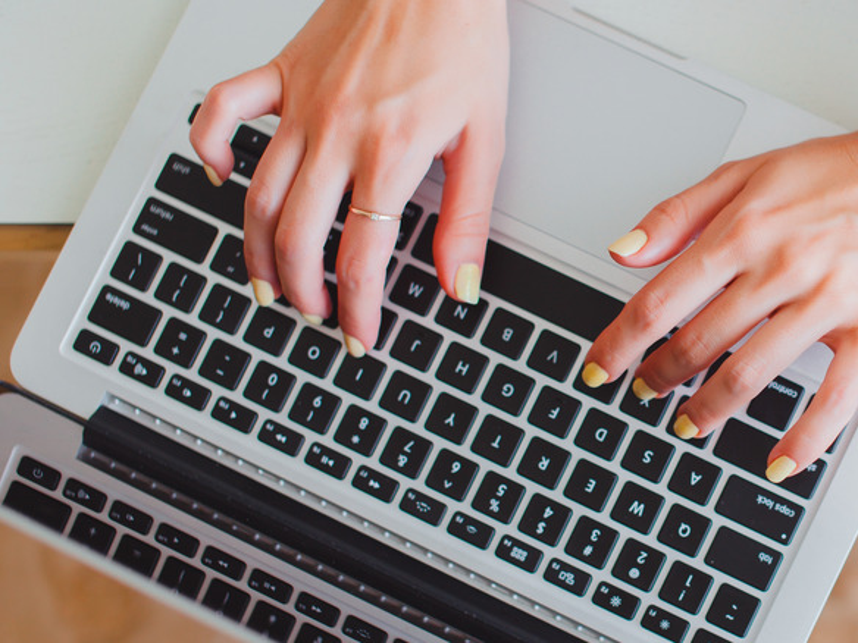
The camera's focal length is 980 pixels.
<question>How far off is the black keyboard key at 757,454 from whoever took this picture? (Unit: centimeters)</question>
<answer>35.6 cm</answer>
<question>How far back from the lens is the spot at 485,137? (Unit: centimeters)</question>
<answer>36.5 cm</answer>
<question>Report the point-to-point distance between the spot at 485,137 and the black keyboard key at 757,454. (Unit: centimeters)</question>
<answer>15.3 cm</answer>
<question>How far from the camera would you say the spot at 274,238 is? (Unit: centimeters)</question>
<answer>36.1 cm</answer>
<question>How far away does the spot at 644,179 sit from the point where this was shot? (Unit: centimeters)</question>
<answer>37.2 cm</answer>
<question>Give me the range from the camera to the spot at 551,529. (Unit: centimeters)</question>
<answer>35.7 cm</answer>
